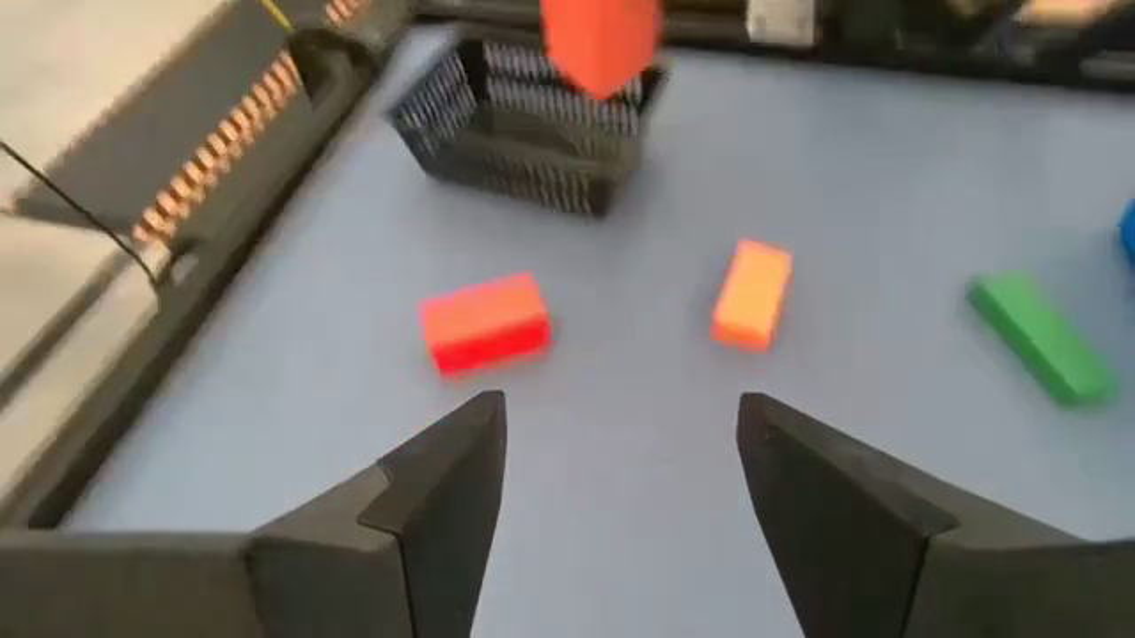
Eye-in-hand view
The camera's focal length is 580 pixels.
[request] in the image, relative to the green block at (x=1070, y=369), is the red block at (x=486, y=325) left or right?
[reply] left
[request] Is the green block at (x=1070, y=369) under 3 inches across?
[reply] Yes.
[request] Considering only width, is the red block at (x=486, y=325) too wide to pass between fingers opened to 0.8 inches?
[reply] Yes.
